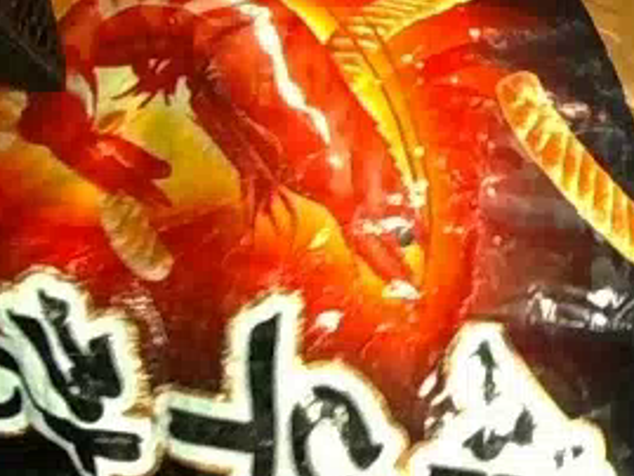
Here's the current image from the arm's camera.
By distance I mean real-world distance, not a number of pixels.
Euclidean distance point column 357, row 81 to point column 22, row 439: 9 centimeters
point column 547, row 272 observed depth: 16 centimeters
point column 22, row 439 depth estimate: 18 centimeters
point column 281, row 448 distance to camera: 17 centimeters
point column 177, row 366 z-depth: 17 centimeters
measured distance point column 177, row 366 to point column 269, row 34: 6 centimeters
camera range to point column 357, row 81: 17 centimeters
